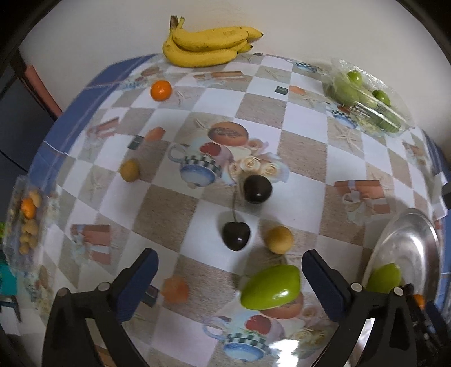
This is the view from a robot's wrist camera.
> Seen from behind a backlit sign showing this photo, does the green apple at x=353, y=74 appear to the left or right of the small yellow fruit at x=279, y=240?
left
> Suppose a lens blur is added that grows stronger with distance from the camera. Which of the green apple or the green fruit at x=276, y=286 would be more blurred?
the green apple
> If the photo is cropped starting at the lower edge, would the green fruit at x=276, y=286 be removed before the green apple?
yes
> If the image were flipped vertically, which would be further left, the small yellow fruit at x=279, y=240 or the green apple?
the small yellow fruit
